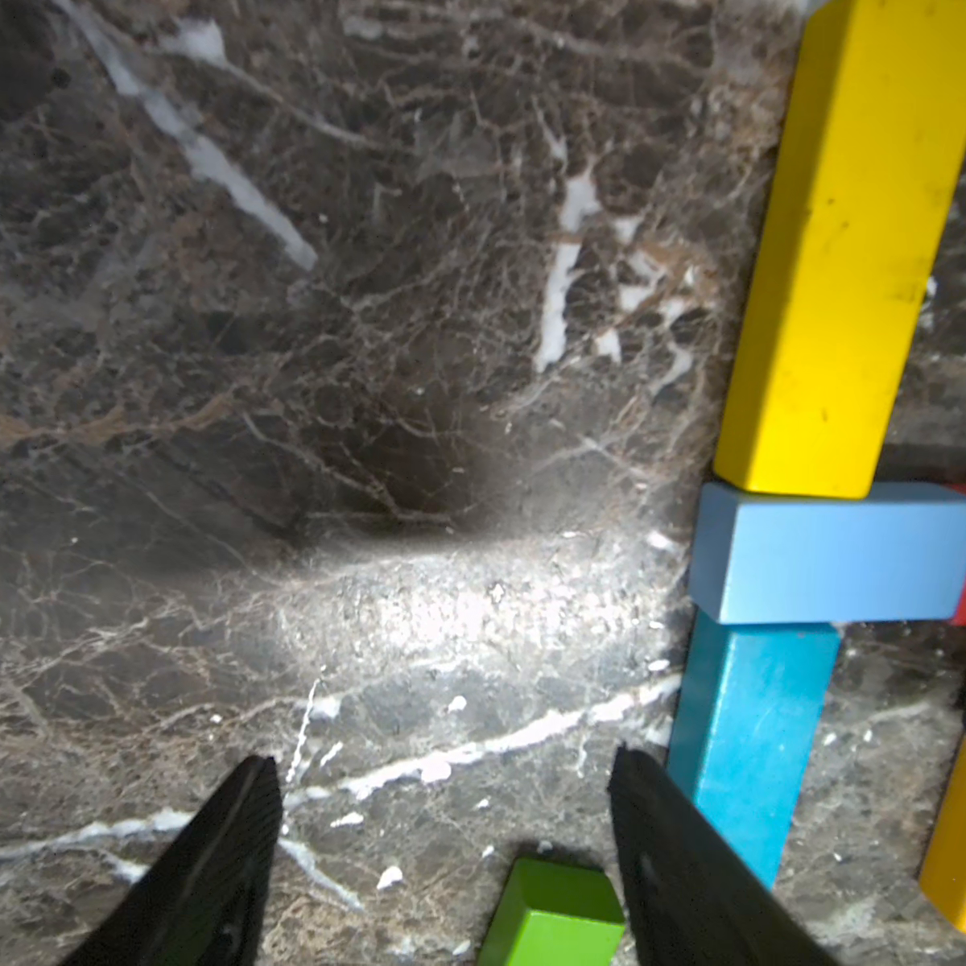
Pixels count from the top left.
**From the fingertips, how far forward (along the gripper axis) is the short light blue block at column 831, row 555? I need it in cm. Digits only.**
3.9

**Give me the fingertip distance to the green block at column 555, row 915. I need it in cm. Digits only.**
8.6

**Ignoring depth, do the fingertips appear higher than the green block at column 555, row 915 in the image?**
Yes.

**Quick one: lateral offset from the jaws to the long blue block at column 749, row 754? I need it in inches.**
3.1 to the right

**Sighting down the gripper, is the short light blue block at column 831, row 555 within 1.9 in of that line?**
No.

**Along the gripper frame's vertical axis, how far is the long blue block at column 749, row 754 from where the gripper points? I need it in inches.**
1.3 down

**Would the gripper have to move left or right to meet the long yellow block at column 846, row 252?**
right

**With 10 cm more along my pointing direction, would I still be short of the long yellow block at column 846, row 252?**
No.

